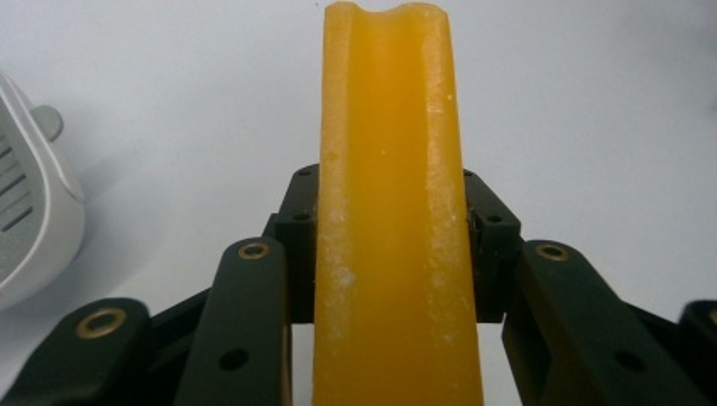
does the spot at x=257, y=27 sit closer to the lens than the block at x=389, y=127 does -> nope
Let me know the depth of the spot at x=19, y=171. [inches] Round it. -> about 6in
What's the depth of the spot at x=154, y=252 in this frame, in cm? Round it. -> about 20cm
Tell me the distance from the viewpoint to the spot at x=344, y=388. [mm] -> about 68mm
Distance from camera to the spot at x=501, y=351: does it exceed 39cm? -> nope
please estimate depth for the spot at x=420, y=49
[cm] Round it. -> about 9cm
